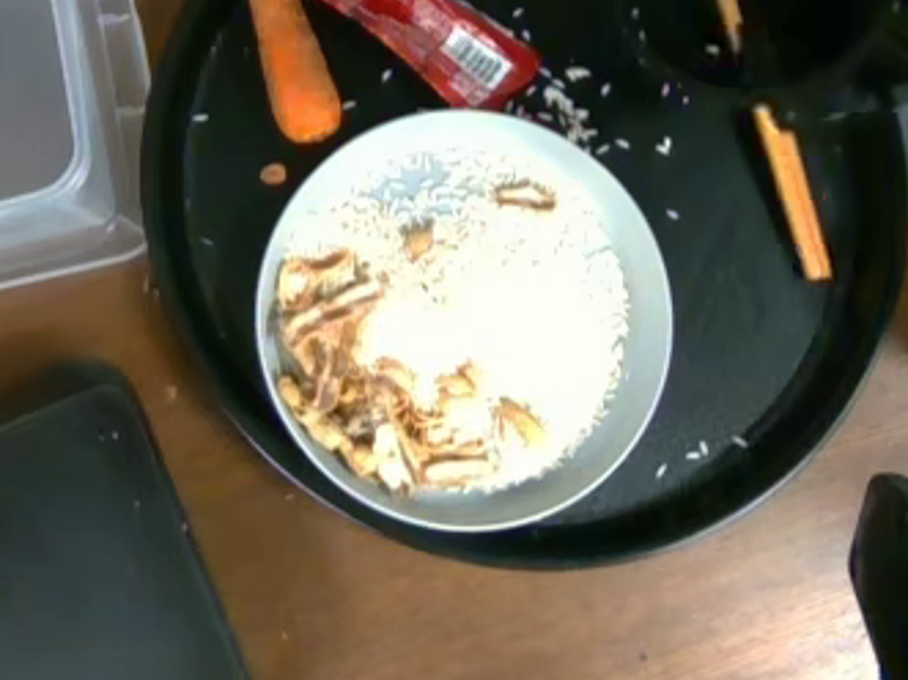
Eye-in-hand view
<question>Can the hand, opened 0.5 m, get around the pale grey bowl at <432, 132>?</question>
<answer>yes</answer>
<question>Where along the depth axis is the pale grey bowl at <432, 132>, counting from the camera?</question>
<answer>Roughly 41.7 cm from the viewpoint.</answer>
